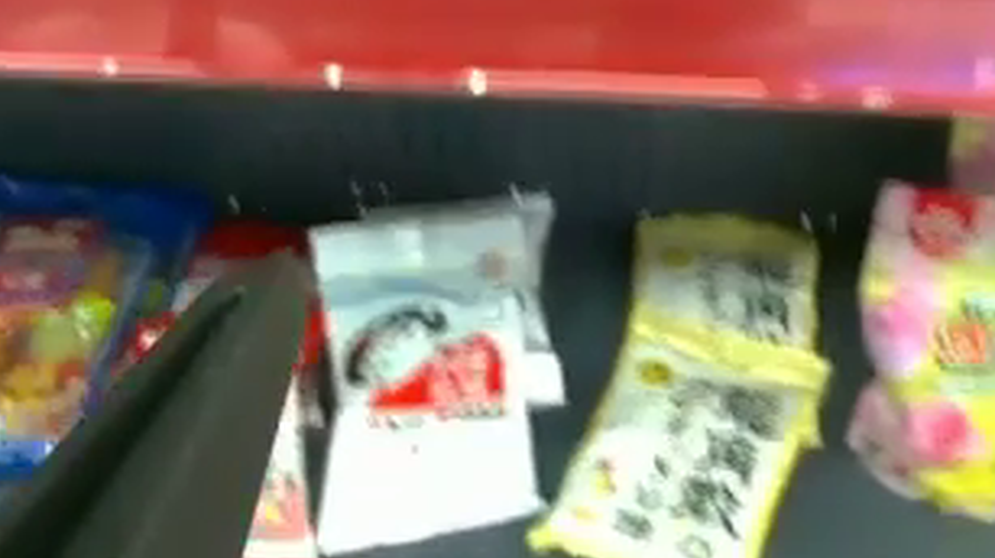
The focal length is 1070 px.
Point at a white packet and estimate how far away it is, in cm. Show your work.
Pixel: (429, 452)
Opposite edges: (415, 222), (430, 537)
Size in the image = sqrt((430 - 415)**2 + (537 - 222)**2) = 315 px
True size ~ 21.4 cm
Distance from the camera = focal length * true size / size in the image = 1070 * 21.4 / 315 = 72.7 cm
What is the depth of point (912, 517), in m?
0.673
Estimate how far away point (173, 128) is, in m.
0.771
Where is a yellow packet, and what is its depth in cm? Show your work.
Pixel: (704, 420)
Opposite edges: (595, 420), (779, 493)
Size in the image = sqrt((779 - 595)**2 + (493 - 420)**2) = 198 px
True size ~ 12.3 cm
Distance from the camera = focal length * true size / size in the image = 1070 * 12.3 / 198 = 66.5 cm
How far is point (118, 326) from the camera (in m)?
0.720
